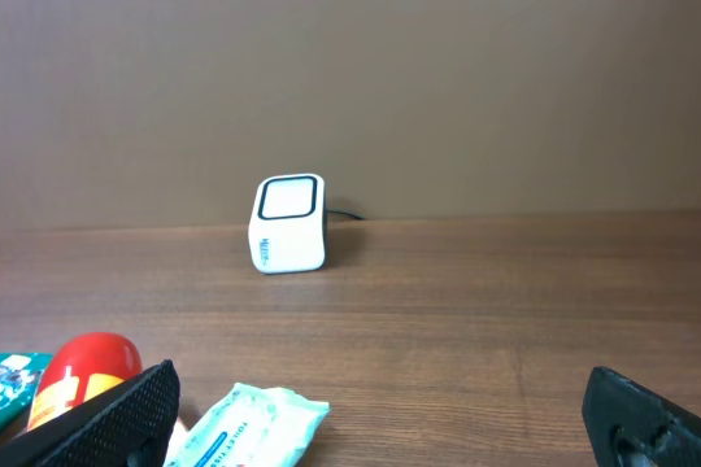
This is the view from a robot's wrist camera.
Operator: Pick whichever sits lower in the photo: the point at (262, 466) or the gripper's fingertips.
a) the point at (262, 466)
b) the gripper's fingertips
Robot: a) the point at (262, 466)
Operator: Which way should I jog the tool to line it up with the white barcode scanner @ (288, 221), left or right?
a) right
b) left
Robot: b) left
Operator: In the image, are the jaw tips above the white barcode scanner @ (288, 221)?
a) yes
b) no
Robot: b) no
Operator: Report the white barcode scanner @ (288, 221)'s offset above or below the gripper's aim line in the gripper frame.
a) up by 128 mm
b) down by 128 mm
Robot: b) down by 128 mm
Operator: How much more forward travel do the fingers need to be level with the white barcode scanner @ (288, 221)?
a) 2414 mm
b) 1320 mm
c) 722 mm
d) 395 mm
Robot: d) 395 mm
